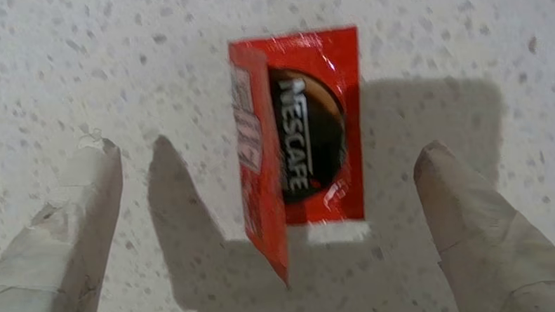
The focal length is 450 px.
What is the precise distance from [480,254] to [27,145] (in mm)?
133

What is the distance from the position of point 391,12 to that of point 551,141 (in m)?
0.064

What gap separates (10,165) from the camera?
142 mm

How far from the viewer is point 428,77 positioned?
136 millimetres

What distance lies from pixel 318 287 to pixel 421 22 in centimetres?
8.9

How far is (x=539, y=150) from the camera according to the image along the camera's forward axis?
0.146 m

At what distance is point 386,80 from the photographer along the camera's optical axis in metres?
0.136

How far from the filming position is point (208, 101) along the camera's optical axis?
142mm

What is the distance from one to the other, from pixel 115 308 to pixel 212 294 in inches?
1.46

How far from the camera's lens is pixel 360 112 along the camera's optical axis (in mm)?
139

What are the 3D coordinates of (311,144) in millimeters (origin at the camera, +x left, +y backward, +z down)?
(-10, -138, -3)

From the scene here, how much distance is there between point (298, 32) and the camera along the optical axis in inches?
5.32

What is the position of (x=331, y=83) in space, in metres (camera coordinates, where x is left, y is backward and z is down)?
(-0.015, -0.135, -0.021)

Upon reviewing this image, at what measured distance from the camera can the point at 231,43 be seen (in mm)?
135

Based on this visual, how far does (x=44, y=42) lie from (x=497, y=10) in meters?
0.129

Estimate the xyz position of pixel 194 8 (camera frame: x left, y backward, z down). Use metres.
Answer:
(0.024, -0.132, -0.043)

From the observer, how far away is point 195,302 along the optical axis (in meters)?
0.158

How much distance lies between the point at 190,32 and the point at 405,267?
10.3 centimetres
